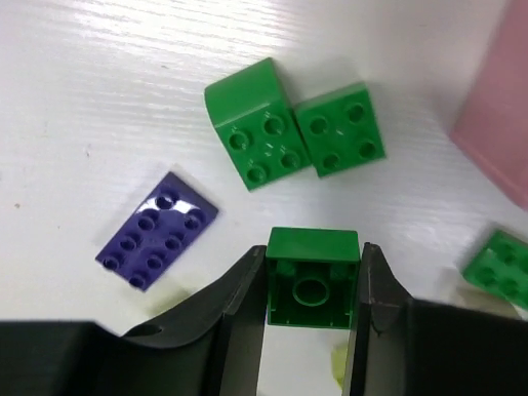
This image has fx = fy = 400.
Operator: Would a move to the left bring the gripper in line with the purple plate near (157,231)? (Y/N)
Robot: Y
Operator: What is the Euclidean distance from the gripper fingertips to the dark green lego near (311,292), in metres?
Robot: 0.016
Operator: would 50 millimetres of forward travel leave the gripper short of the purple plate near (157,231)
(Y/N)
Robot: N
